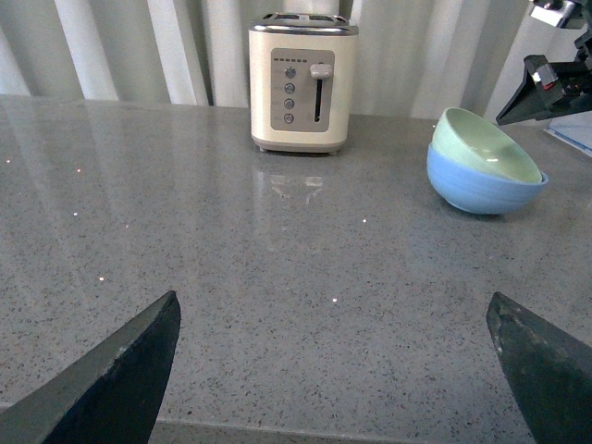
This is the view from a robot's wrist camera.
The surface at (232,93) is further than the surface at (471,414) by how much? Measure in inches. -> Approximately 21.8 inches.
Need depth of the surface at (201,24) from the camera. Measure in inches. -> Roughly 29.0 inches from the viewpoint.
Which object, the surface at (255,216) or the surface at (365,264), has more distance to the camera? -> The surface at (255,216) is the more distant one.
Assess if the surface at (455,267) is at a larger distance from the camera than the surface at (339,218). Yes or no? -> No.
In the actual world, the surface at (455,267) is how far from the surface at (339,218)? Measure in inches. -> approx 5.2 inches
